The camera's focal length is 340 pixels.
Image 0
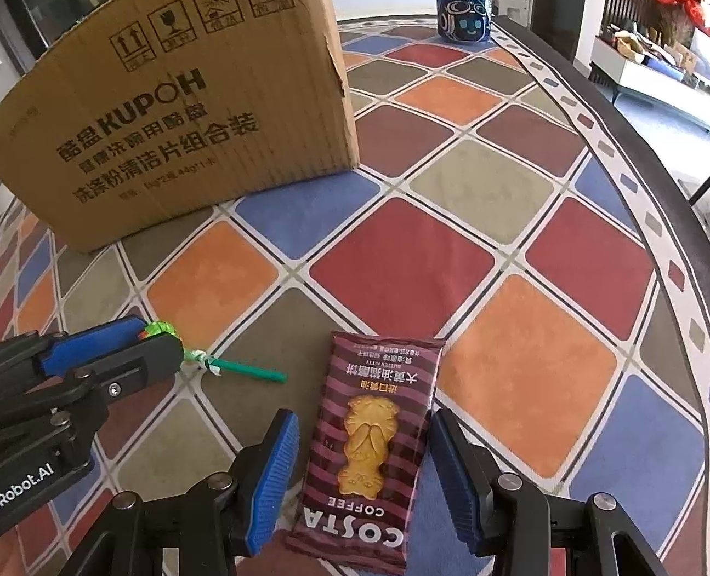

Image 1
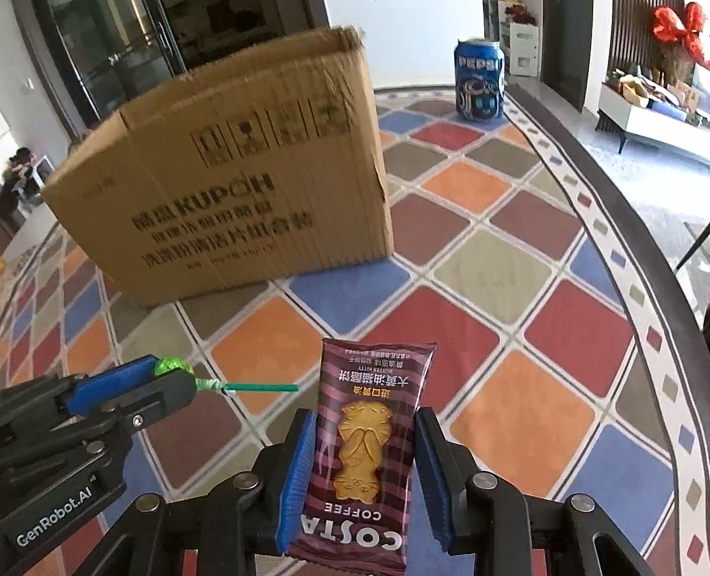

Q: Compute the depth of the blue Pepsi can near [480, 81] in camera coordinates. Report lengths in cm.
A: Roughly 33.2 cm.
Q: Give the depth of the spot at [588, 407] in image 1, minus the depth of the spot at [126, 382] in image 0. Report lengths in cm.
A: 5.2 cm.
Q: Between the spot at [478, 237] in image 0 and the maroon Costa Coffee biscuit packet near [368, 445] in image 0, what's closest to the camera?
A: The maroon Costa Coffee biscuit packet near [368, 445] in image 0.
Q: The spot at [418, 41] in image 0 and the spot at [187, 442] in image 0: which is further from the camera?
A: The spot at [418, 41] in image 0.
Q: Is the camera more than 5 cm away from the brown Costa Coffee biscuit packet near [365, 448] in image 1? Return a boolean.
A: True
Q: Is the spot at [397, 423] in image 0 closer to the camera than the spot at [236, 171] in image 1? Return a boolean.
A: True
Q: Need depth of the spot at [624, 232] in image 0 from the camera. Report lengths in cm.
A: Roughly 15.0 cm.
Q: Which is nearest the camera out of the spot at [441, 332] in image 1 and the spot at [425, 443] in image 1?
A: The spot at [425, 443] in image 1.
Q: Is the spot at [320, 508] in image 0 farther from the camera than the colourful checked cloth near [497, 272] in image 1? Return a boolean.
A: False
